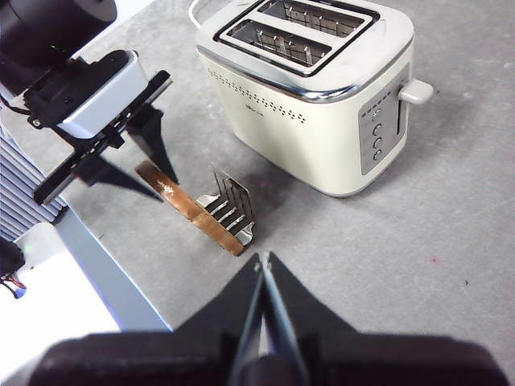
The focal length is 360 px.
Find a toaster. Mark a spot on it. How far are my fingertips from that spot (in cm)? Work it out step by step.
Where the fingertips would meet: at (266, 278), depth ≈ 12.3 cm
Toaster: at (317, 88), depth ≈ 33.8 cm
Forward = object depth − fingertip depth = 33.8 − 12.3 = 21.5 cm
Right of the fingertips ≈ 4.9 cm
Down from the fingertips ≈ -12.6 cm
Total distance = √(forward² + right² + down²) = √(21.5² + 4.9² + (-12.6)²) = 25.4 cm
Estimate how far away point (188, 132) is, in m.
0.628
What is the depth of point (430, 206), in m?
0.437
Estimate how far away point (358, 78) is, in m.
0.333
